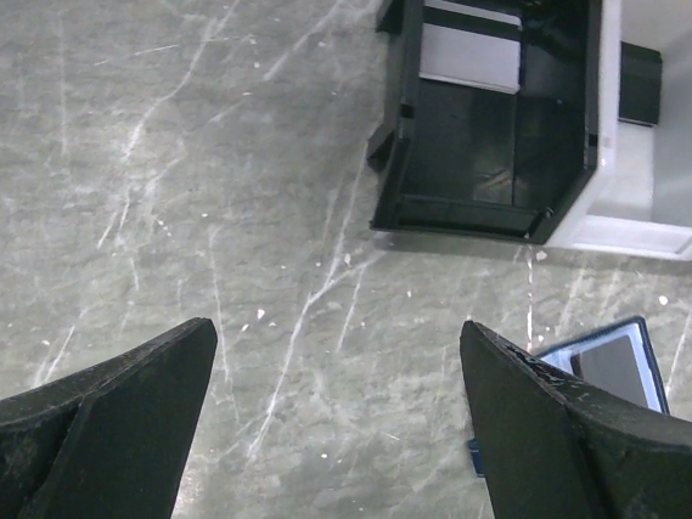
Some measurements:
- Tell me: the surface at (128, 288) or the surface at (583, 500), which is nearer the camera? Reply in plain English.
- The surface at (583, 500) is the nearer one.
- Tell me: the surface at (673, 300) or the surface at (310, 517), which is nearer the camera? Reply in plain English.
- The surface at (310, 517) is the nearer one.
- Tell me: the surface at (382, 116) or the surface at (153, 350), which is nearer the camera? Reply in plain English.
- The surface at (153, 350) is the nearer one.
- The surface at (387, 72) is how far from the camera? Reply in plain English.
- That's 33.1 cm.
